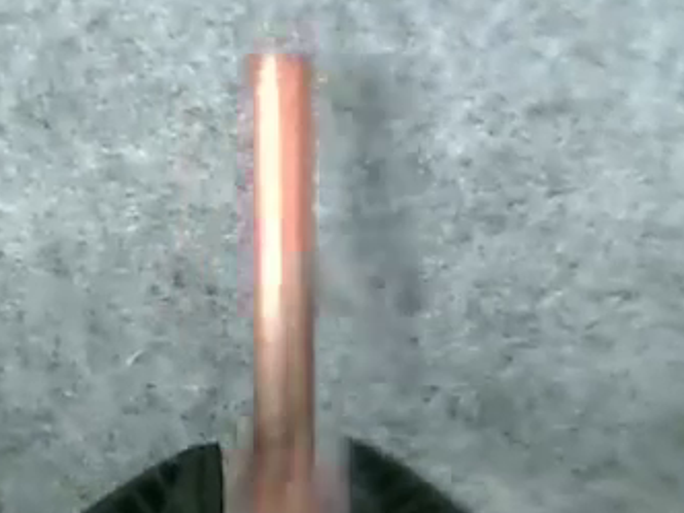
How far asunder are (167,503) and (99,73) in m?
0.071

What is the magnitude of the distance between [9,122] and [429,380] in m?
0.084

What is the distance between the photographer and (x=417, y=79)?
14.6cm

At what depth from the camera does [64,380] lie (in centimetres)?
17.0

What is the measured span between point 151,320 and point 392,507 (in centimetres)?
6.9

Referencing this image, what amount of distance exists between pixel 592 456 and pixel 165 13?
0.107 m

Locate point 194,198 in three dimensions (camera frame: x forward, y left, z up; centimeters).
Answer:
(15.5, 2.5, 1.0)

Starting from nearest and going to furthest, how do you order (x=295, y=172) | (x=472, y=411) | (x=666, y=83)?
1. (x=295, y=172)
2. (x=666, y=83)
3. (x=472, y=411)

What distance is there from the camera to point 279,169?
0.124 meters

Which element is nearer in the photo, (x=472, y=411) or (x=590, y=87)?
(x=590, y=87)

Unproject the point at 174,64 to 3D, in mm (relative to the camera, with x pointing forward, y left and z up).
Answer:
(146, 26, 30)

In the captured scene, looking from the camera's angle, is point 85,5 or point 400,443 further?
point 400,443

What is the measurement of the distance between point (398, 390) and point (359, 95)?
53 mm

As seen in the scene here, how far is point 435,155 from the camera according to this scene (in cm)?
15.0

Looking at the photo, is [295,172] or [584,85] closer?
[295,172]

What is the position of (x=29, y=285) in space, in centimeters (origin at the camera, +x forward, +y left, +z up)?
(16.2, 5.6, -0.5)

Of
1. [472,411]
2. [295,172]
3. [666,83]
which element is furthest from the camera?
[472,411]

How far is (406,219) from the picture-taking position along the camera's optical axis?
6.07 inches

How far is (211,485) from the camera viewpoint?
118 millimetres

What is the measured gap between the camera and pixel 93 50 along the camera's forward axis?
14.6 centimetres

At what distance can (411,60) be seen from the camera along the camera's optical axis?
14.5 centimetres

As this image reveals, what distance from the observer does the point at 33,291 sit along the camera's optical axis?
0.534 ft
